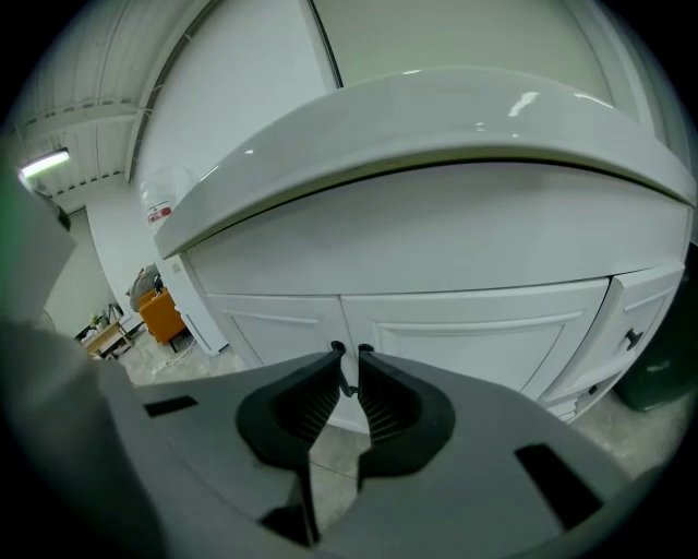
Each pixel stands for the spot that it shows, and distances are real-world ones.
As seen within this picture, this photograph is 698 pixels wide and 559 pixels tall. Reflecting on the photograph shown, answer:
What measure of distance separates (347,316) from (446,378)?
0.110 meters

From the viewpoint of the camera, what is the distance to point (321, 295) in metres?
0.164

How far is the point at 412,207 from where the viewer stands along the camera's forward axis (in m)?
0.099

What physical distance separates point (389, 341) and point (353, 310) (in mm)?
51

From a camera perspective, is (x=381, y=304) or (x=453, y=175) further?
(x=381, y=304)

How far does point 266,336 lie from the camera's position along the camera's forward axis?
0.250 metres

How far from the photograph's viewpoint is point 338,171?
8.2cm

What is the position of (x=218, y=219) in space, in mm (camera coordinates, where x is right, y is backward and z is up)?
(-114, -120, 48)

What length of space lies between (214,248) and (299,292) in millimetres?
144

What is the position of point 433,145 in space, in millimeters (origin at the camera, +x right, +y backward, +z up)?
(41, -62, 62)

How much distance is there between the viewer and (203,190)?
110mm

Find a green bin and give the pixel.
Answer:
(661, 377)

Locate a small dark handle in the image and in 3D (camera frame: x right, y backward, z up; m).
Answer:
(349, 390), at (0.002, -0.215, -0.171)

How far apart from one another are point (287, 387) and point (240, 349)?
36.8 cm

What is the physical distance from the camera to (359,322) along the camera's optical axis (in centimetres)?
16.2

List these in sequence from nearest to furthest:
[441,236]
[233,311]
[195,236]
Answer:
[441,236] → [195,236] → [233,311]

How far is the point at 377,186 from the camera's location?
0.099m

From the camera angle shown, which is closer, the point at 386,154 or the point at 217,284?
the point at 386,154

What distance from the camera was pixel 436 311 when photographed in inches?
5.06
